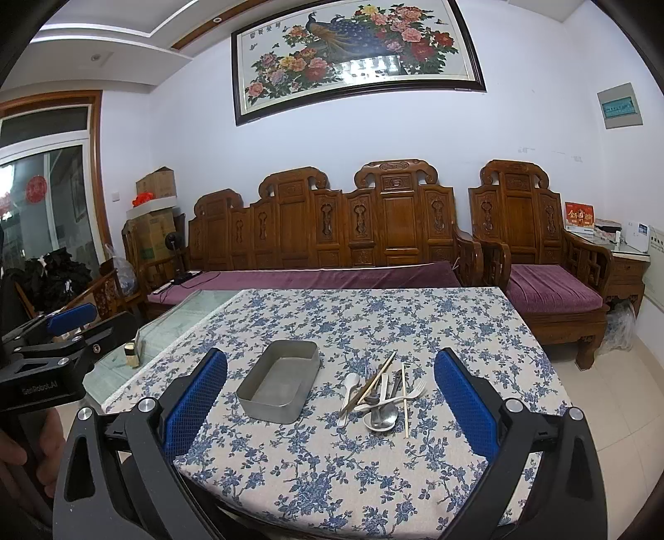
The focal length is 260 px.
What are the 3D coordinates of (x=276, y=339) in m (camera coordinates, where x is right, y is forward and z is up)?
(-0.156, 0.709, -0.168)

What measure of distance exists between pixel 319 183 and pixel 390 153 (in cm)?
50.2

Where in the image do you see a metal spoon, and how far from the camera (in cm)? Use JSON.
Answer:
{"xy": [386, 418], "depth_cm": 39.3}

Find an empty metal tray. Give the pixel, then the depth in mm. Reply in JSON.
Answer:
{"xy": [279, 381], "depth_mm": 533}

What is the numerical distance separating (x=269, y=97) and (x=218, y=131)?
1.716ft

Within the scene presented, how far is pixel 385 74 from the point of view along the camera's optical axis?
1.228 m

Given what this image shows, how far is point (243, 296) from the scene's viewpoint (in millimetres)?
1038

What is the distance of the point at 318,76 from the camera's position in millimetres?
1342

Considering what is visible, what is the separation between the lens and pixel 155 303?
4.872ft

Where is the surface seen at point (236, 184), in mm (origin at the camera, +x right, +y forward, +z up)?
(-735, 1804, 750)

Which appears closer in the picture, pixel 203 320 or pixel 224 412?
pixel 224 412

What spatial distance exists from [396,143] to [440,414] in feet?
4.940

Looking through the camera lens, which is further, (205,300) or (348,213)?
(348,213)

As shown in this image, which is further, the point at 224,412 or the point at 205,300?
the point at 205,300

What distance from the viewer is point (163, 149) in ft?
6.208

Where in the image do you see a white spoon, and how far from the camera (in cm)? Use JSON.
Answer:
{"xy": [350, 385], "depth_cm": 48.7}

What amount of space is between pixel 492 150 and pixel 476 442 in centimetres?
173.5

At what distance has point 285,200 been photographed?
1.693m

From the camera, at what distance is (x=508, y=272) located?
0.845 m

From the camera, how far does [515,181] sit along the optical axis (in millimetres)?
1199

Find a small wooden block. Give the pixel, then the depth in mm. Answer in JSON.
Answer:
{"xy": [130, 354], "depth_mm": 576}
